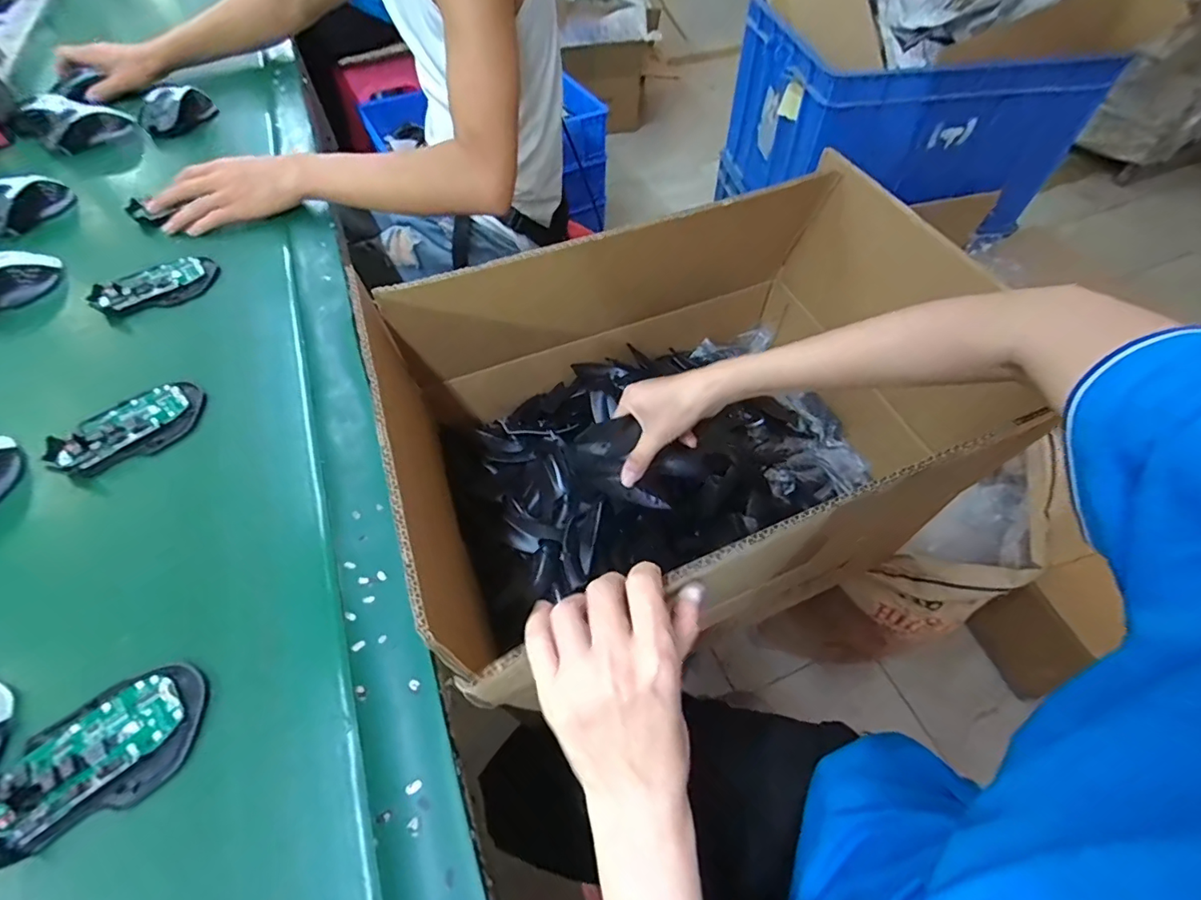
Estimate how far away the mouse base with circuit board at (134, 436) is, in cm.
44.9
